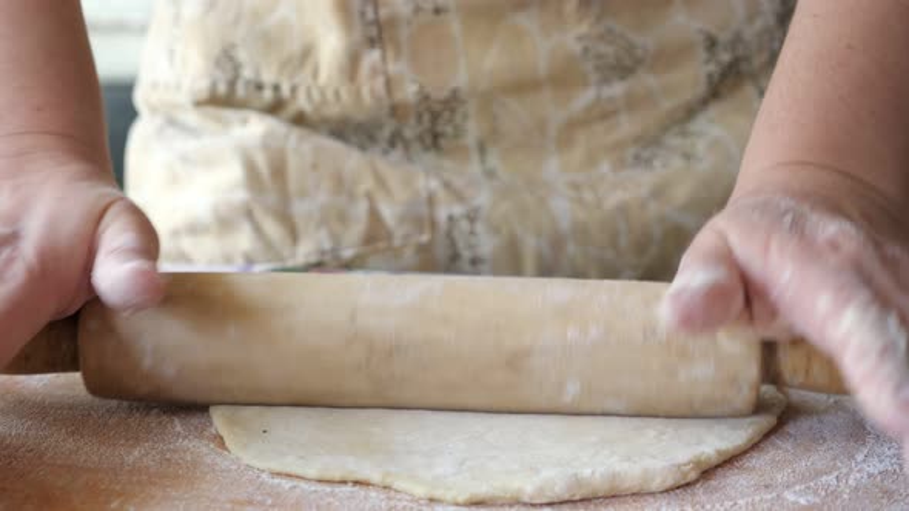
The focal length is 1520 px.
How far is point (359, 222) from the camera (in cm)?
73.6
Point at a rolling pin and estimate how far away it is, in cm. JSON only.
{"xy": [418, 347], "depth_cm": 56.6}
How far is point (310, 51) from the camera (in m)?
0.736
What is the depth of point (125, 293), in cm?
55.5
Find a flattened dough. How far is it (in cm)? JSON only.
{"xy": [489, 451], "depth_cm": 54.1}
